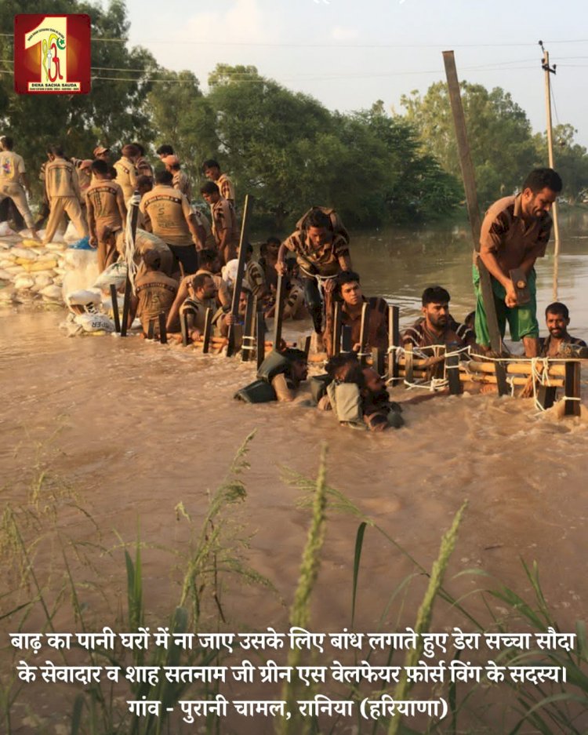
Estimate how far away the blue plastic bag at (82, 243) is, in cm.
1225.8
